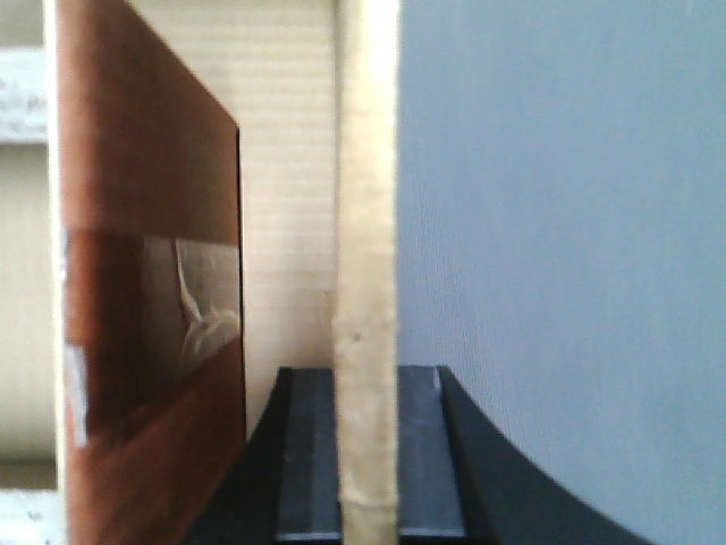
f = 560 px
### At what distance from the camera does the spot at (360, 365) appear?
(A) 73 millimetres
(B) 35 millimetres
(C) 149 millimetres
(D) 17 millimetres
A

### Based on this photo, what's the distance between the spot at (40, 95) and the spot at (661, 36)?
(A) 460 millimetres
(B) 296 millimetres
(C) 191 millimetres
A

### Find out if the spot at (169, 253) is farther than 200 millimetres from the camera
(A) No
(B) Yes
A

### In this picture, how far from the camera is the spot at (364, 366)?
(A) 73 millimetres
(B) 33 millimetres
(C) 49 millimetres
A

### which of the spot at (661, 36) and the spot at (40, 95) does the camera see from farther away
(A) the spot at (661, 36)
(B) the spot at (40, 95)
A

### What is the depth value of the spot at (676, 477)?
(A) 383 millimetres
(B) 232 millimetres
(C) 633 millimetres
A

